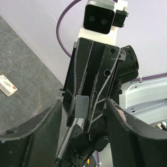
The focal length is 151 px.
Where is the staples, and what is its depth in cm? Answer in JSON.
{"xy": [82, 106], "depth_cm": 14.9}
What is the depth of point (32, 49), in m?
0.677
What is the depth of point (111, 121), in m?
0.114
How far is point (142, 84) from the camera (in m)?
0.341
